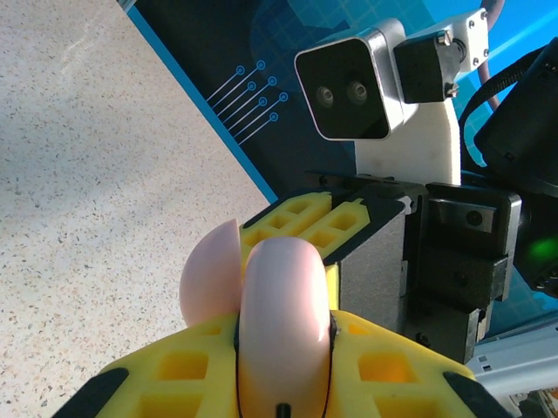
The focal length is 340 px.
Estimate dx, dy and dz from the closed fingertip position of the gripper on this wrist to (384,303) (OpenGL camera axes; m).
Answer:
(0.037, 0.000, -0.029)

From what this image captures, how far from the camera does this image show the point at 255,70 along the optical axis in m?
0.651

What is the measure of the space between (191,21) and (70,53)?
0.955 ft

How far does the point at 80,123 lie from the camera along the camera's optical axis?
386 millimetres

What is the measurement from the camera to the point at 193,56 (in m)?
0.674

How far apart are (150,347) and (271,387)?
28 millimetres

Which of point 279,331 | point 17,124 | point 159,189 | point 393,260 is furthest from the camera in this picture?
point 159,189

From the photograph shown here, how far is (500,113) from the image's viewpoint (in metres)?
0.170

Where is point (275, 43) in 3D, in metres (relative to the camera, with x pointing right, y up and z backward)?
(-0.006, 0.305, -0.626)

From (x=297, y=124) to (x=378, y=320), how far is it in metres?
0.583

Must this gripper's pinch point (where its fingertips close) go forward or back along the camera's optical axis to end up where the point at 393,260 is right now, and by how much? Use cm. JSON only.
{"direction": "forward", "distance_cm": 2.7}

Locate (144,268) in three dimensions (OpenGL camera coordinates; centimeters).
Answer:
(-14.0, -6.3, -35.2)

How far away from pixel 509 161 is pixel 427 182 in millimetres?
51

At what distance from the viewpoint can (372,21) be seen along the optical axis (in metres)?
0.573

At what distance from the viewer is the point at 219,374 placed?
0.065 m

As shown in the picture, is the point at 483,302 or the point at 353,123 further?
the point at 353,123

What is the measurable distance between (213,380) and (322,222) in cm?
7.5

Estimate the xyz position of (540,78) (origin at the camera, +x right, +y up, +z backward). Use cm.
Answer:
(11.9, 5.9, -15.3)

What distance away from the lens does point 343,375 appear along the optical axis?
2.60 inches

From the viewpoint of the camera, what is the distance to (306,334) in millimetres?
68

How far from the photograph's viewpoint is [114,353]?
0.284 metres

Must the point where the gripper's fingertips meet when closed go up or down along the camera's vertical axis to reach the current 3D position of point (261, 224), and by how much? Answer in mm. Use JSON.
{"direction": "up", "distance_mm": 28}

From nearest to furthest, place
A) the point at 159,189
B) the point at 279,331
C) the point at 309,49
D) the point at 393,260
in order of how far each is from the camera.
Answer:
the point at 279,331
the point at 393,260
the point at 309,49
the point at 159,189

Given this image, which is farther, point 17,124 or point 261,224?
point 17,124

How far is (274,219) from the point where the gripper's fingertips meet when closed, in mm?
56

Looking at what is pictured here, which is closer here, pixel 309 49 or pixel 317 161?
pixel 309 49

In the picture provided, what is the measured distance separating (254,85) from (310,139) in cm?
15.3
